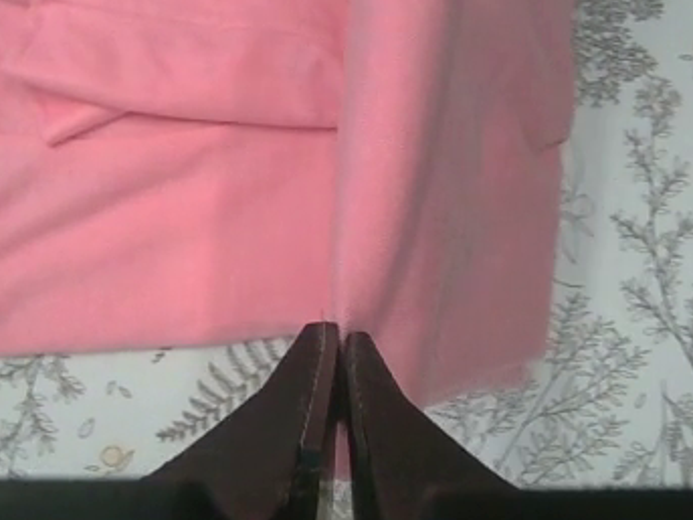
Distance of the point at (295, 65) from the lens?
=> About 28.8cm.
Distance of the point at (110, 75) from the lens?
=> About 28.1cm.
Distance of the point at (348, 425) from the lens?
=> About 10.3cm.
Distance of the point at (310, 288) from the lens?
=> About 29.6cm.
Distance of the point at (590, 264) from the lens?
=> About 30.2cm.
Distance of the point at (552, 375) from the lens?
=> About 30.2cm.
